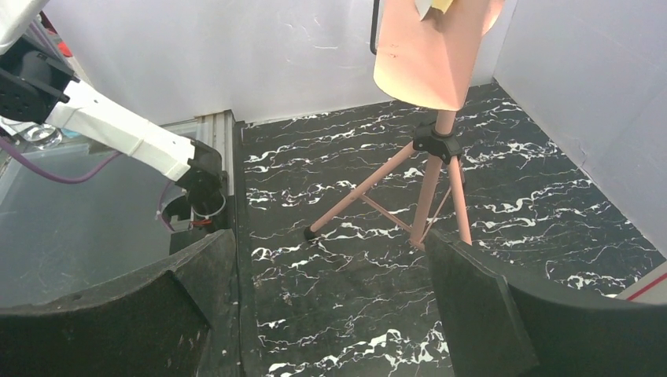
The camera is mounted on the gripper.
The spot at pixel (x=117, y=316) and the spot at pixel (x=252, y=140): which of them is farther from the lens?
The spot at pixel (x=252, y=140)
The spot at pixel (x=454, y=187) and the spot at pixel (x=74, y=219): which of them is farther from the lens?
The spot at pixel (x=74, y=219)
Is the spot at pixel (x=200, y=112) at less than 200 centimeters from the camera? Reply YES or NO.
YES
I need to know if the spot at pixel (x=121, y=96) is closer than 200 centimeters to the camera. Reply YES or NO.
YES
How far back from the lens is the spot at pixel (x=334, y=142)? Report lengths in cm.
Roughly 81.2 centimeters
